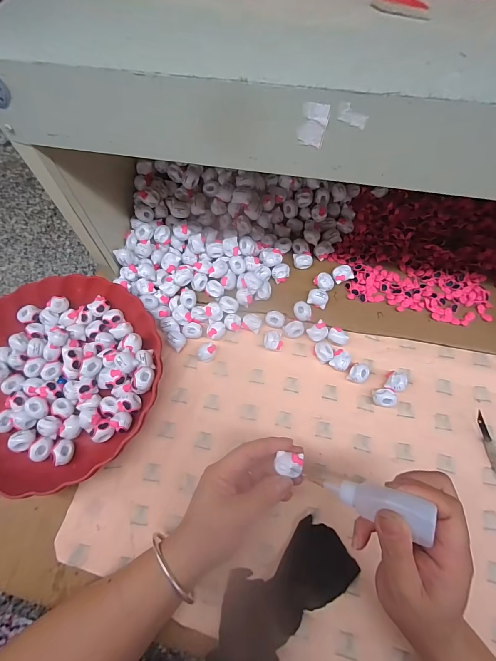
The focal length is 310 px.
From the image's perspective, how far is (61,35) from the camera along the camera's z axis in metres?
0.196

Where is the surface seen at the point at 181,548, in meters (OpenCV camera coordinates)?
(-0.056, 0.182, 0.266)

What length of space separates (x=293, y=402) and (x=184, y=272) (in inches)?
8.26

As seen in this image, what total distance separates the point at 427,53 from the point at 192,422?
377 mm

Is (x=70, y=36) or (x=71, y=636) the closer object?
(x=70, y=36)

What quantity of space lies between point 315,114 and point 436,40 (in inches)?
3.74

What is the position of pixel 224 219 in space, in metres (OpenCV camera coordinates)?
(-0.034, -0.156, 0.432)

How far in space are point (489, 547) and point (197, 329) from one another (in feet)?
1.242

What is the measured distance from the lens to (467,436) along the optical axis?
0.363 m

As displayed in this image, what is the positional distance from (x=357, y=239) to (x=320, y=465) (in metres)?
0.306

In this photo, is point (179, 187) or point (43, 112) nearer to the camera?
point (43, 112)

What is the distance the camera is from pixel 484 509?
335mm

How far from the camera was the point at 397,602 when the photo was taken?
22.2 centimetres

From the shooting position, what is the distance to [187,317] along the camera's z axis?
0.397m

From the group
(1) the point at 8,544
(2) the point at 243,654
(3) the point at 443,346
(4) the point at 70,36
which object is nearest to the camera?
(4) the point at 70,36

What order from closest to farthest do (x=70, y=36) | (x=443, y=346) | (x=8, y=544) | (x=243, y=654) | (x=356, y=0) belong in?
(x=70, y=36) → (x=356, y=0) → (x=243, y=654) → (x=8, y=544) → (x=443, y=346)

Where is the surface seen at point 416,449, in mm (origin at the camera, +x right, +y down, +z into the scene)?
(187, 131, 358)

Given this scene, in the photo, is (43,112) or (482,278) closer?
(43,112)

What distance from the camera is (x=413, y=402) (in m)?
0.380

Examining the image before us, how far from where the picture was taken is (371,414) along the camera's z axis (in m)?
0.376

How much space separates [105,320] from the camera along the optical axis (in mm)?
389

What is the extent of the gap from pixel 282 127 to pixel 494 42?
0.465 ft

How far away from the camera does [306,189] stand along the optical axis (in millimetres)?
454
